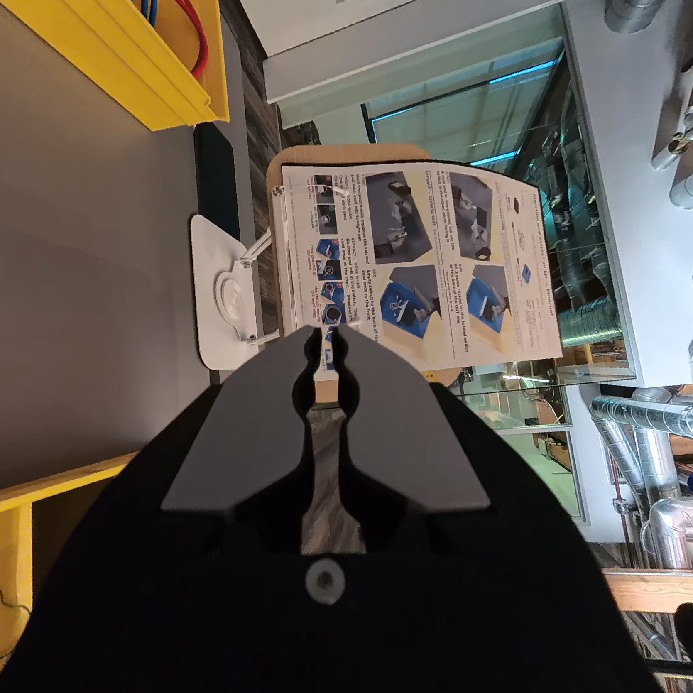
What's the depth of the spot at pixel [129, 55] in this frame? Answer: approximately 30.4 cm
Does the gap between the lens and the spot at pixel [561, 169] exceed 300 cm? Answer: yep
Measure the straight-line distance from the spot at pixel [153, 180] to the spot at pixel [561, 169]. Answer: approximately 457.4 cm
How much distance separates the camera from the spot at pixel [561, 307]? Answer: approximately 477.0 cm
